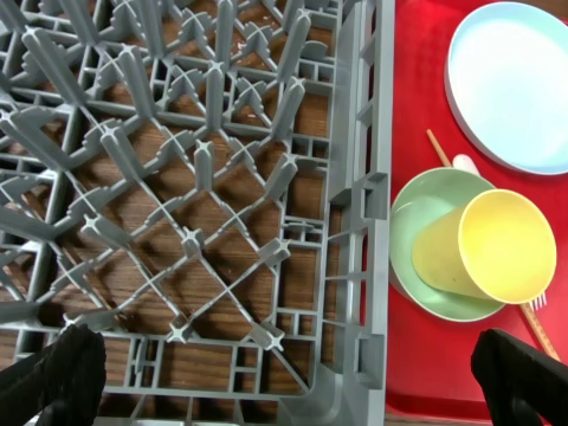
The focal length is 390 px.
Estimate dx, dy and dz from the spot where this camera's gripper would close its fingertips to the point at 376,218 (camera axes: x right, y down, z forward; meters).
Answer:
(0.056, -0.031, 0.139)

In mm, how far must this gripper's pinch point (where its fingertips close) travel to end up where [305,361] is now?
214

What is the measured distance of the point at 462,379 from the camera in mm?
316

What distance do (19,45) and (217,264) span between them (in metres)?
0.222

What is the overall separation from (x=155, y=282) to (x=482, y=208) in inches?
9.02

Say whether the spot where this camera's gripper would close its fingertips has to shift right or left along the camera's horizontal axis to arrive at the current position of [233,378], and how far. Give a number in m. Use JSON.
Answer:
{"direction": "left", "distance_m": 0.036}

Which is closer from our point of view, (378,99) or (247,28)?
(378,99)

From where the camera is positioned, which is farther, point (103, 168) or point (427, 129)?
point (427, 129)

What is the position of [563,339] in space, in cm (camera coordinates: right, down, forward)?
(25.6, 11.5, 34.1)

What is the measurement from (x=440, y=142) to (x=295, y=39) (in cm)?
17.4

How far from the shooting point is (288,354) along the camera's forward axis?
292mm

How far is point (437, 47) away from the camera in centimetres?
38.0

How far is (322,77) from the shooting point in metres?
0.341

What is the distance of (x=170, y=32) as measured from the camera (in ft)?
1.068

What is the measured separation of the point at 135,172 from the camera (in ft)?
0.881

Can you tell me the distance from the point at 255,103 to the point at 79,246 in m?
0.172

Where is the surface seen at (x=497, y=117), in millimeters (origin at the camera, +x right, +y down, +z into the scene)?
(212, -94, 373)

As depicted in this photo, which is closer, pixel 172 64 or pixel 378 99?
pixel 378 99

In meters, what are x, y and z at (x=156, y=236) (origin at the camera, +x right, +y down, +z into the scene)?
(-0.097, 0.018, 0.295)

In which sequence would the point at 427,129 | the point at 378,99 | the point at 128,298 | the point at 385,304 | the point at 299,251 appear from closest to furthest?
the point at 385,304 < the point at 378,99 < the point at 128,298 < the point at 299,251 < the point at 427,129

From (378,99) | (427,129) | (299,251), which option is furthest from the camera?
(427,129)

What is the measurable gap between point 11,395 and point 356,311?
0.204 metres

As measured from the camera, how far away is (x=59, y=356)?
7.9 centimetres

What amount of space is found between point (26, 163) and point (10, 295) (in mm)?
92

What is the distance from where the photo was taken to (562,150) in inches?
14.79

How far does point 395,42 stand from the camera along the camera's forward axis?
372mm

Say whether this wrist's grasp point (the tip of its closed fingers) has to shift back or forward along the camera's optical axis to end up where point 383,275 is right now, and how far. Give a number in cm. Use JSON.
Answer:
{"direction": "forward", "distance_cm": 12.3}
